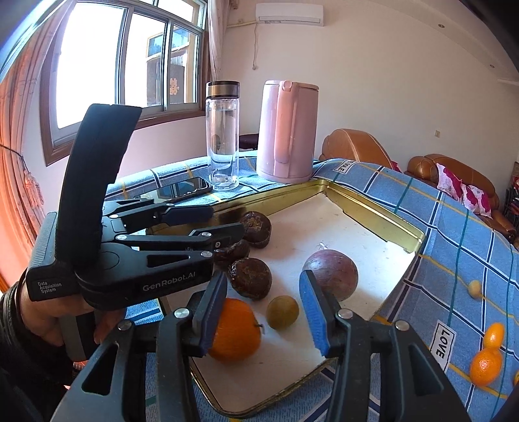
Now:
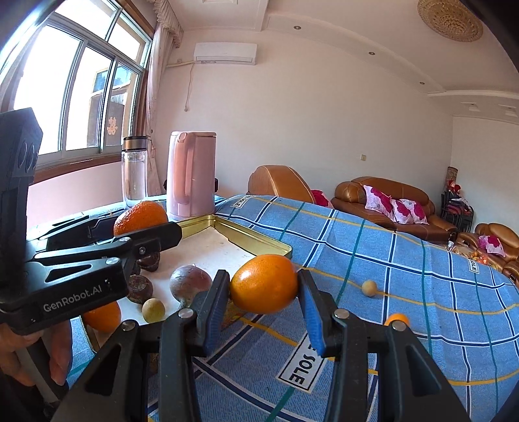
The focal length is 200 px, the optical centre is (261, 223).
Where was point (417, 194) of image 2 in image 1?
[485, 184]
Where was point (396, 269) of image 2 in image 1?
[491, 271]
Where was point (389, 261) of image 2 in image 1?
[487, 261]
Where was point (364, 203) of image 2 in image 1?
[436, 182]
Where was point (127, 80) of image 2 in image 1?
[185, 42]
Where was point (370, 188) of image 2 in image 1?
[443, 168]
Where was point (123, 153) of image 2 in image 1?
[208, 101]
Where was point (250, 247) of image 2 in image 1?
[368, 223]
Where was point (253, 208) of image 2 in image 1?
[360, 176]
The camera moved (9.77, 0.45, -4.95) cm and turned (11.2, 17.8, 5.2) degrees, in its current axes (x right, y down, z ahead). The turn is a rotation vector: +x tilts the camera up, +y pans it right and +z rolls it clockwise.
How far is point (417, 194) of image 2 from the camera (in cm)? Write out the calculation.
In image 1: (485, 184)
Lens distortion: too large to triangulate
Depth ~ 250.5 cm
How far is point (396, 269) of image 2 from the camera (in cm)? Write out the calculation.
In image 1: (491, 271)
Lens distortion: too large to triangulate
Depth ~ 30.7 cm
